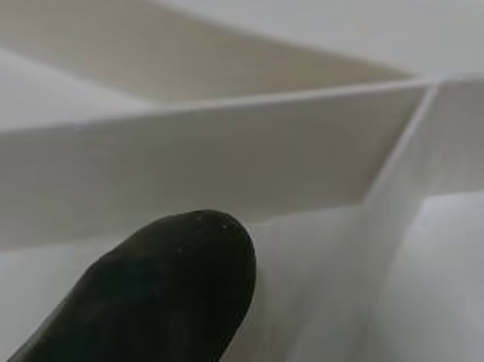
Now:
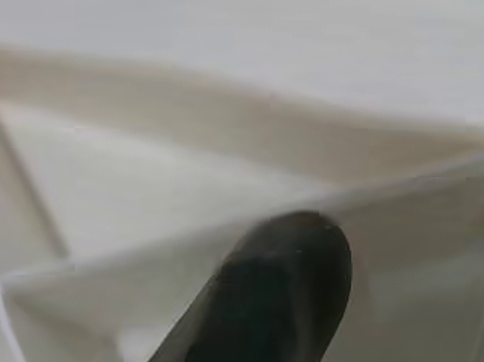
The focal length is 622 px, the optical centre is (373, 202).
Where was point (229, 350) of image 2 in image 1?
on the gripper
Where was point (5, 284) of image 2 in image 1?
out of view
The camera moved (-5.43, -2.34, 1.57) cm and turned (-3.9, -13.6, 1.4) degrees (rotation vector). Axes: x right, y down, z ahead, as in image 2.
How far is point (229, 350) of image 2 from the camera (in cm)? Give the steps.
In image 1: it moves with the camera, so can't triangulate
Estimated depth ≈ 6.2 cm
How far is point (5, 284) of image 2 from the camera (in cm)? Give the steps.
In image 1: out of view, so can't triangulate
Estimated depth ≈ 13.4 cm
